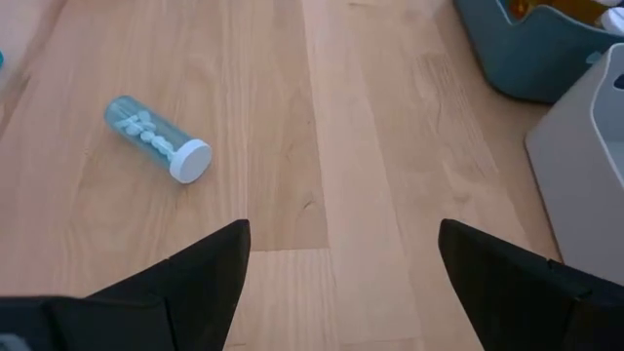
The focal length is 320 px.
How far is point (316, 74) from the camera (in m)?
0.255
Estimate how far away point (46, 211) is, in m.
0.165
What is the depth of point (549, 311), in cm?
6.2
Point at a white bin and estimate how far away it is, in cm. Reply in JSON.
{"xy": [575, 140], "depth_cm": 20.8}
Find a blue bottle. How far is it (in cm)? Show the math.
Location: (178, 151)
Edge pixels: (112, 102), (203, 170)
Size in pixels = √((203 − 112)² + (170 − 102)²) = 114 px
True size ≈ 6.6 cm
Distance from the camera = focal length × true size / size in pixels = 320 × 6.6 / 114 = 18.5 cm
